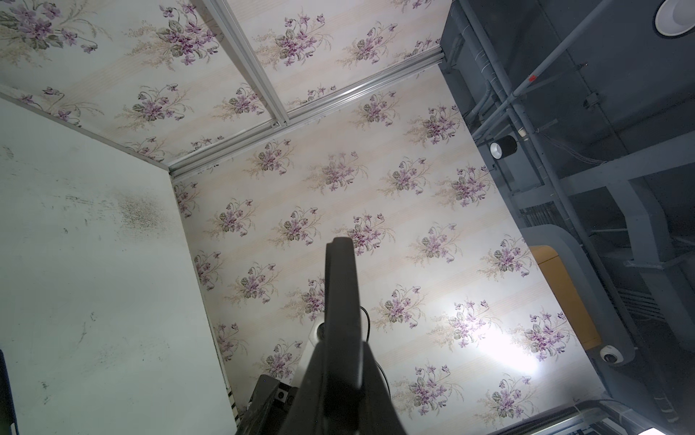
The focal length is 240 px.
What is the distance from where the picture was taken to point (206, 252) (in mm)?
786

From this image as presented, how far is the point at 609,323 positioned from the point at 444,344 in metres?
2.05

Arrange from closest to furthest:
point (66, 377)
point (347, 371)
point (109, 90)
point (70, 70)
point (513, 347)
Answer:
point (347, 371)
point (66, 377)
point (70, 70)
point (109, 90)
point (513, 347)

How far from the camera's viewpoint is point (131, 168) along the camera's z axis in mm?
611

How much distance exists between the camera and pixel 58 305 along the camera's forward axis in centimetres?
37.0

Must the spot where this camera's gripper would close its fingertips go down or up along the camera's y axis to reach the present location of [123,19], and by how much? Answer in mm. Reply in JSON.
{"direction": "up", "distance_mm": 367}

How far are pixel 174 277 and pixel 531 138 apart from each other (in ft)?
8.66

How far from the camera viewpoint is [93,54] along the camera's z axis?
1.464 feet

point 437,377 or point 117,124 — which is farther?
point 437,377

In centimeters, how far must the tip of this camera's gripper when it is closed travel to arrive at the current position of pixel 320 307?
69.4

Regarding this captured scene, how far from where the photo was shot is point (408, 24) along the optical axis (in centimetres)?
67.6

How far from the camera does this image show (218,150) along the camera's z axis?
80.0cm

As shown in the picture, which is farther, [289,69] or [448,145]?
[448,145]

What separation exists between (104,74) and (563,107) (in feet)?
10.50

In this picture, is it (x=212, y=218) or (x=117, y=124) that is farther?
(x=212, y=218)

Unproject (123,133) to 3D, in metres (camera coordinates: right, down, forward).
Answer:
(-0.549, -0.189, 0.610)

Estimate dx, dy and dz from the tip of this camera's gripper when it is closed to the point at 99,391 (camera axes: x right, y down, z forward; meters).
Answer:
(-0.377, 0.206, 0.285)

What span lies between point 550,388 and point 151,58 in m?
1.23

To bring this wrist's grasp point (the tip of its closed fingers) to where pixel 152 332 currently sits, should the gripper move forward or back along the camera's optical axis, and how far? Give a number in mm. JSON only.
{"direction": "forward", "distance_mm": 407}

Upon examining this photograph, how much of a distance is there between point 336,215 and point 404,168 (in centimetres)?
26.2

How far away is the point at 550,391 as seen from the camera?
67.1cm

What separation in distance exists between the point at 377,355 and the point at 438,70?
34.46 inches

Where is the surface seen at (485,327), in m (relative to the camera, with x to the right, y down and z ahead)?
(0.416, 0.307, 0.712)

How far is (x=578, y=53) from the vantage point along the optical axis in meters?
2.21

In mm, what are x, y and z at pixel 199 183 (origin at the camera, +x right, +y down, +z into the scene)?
(-477, -97, 817)

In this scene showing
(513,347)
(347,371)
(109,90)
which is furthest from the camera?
(513,347)

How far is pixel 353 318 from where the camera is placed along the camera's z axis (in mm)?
66
